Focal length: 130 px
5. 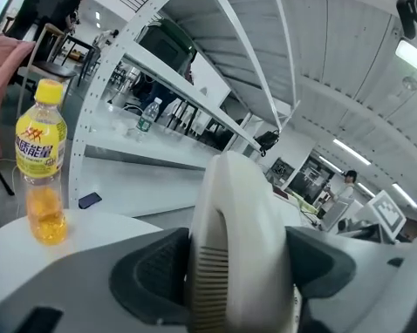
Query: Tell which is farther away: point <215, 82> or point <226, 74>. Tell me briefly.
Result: Point <215, 82>.
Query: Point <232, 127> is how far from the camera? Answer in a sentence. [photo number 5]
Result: It's about 98 cm away.
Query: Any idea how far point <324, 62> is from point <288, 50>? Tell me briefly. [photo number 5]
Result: 150 cm or so.
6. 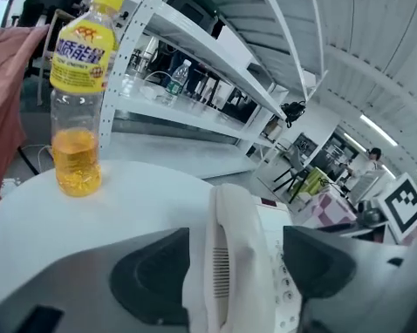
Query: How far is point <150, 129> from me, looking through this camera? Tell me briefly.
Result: Approximately 124 cm.
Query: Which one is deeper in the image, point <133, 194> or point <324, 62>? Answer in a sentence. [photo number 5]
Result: That's point <324, 62>.
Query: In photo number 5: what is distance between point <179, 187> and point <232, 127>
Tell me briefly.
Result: Looks like 84 cm.
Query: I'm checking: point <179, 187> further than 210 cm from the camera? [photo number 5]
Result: no
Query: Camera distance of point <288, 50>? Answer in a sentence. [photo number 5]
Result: It's about 75 cm away.
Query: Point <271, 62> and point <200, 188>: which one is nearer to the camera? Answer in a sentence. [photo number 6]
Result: I'd say point <200, 188>.
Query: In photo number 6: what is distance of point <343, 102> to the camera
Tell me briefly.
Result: Maybe 229 cm.
